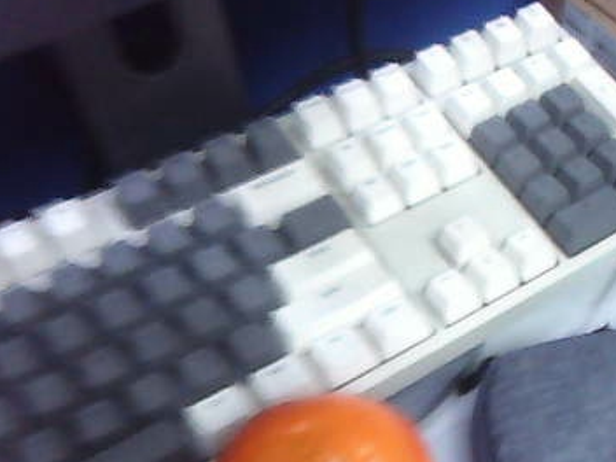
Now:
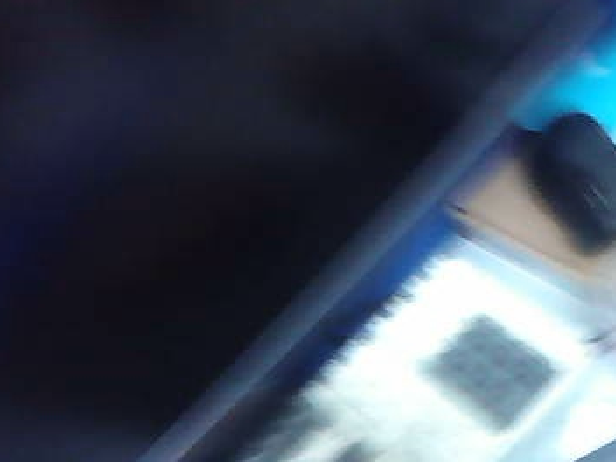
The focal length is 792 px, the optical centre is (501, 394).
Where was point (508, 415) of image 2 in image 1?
[589, 228]
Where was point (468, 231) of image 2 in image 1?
[560, 5]
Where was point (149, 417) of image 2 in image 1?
out of view
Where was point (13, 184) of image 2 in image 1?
out of view
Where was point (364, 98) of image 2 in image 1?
out of view
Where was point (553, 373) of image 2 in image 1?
out of view
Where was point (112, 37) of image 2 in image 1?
out of view
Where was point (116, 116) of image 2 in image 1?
out of view
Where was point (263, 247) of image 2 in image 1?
out of view
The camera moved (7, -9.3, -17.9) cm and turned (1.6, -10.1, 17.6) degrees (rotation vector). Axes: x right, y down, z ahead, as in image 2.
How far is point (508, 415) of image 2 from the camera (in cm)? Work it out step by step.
Same point in image 1: (589, 228)
Lens distortion: small
With the camera's turn undone = (589, 228) rotated by (-1.6, 10.1, -17.6) degrees = (678, 205)
Shift in y = 205 - 415 = -210 px
Pixels from centre = 205 - 394 = -189 px
Depth = (focal length * move down - pixels from centre * move ahead) / shift = (792 * (-9.3) - (-189) * (-17.9)) / (-210) = (-7365.6 - 3383.1) / (-210) = -10748.7 / (-210) = 51.2 cm
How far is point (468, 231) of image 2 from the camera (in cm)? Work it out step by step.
Same point in image 1: (560, 5)
Lens distortion: small
With the camera's turn undone = (560, 5) rotated by (-1.6, 10.1, -17.6) degrees = (580, 5)
Shift in y = 5 - 231 = -226 px
Pixels from centre = 5 - 394 = -389 px
Depth = (focal length * move down - pixels from centre * move ahead) / shift = (792 * (-9.3) - (-389) * (-17.9)) / (-226) = (-7365.6 - 6963.1) / (-226) = -14328.7 / (-226) = 63.4 cm
